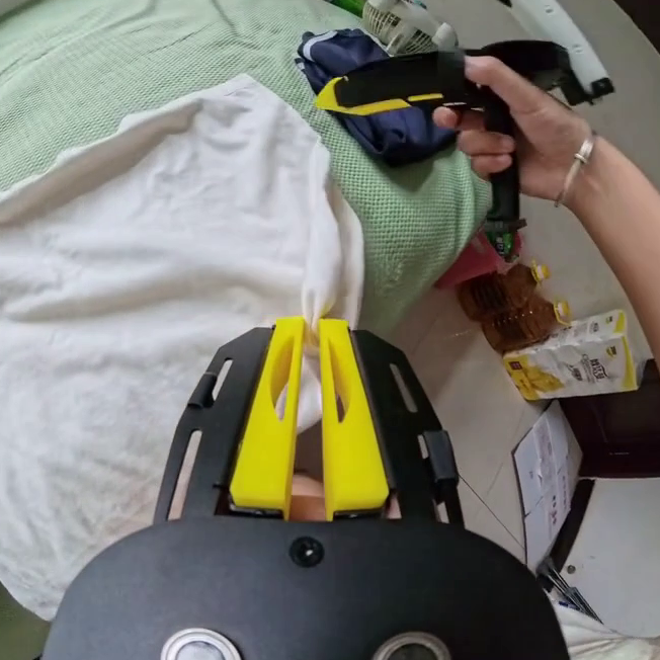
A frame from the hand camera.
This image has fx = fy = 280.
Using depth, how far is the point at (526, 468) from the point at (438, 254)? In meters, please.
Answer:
1.421
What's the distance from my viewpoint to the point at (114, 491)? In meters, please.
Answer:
0.178
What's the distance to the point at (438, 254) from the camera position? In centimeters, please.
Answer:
45.2
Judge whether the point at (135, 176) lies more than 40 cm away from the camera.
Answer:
no
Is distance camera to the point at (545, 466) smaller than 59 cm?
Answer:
no
